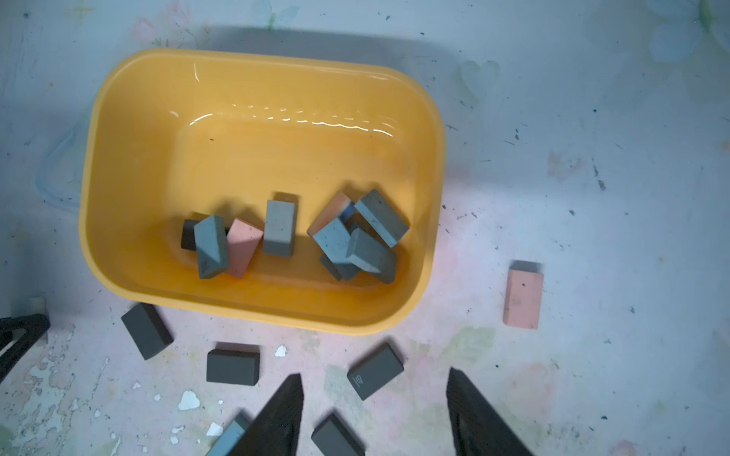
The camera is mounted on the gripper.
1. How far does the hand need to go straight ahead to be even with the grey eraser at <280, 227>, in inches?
5.5 inches
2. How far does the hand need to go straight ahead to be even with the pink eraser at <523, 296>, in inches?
4.3 inches
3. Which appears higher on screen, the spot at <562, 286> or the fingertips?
the spot at <562, 286>
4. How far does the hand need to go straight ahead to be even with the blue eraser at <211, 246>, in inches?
4.6 inches
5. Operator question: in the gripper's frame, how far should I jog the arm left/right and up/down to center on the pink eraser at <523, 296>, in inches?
5.1 inches right / 2.0 inches down
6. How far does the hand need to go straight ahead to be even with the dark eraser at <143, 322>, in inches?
4.4 inches
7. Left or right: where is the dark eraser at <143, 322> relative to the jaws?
left
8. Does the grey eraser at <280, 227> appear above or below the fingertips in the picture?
above
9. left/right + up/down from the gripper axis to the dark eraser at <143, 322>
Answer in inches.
8.2 inches left / 3.3 inches down
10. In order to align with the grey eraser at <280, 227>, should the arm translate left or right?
left
